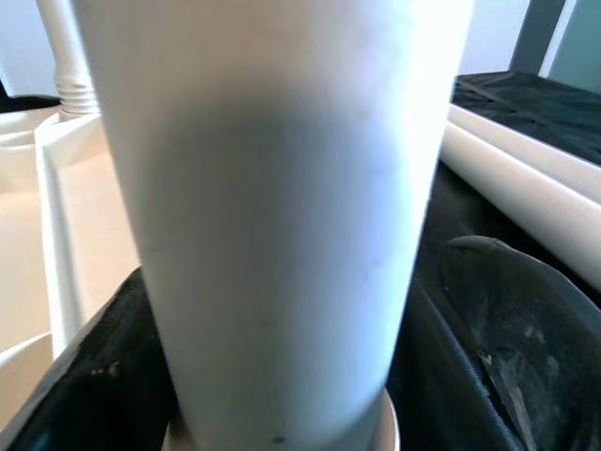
What's the z-distance of pixel (360, 69) from the camera? A rough figure will do. Answer: Its depth is about 40 mm.
How far into the scene is pixel (189, 53), counting from the camera? A rough figure will do. Answer: About 38 mm from the camera.
Pixel (439, 315) and pixel (272, 258): distance? A rough figure will do. Answer: Close to 33 mm.
the depth at pixel (154, 325)? A rough figure will do. Answer: It's roughly 61 mm from the lens.
From this vantage point, how far off is pixel (459, 345)? A rough figure will do. Answer: Pixel (459, 345) sits about 60 mm away.
Range to pixel (423, 297)? A rough figure will do. Answer: Maybe 66 mm.
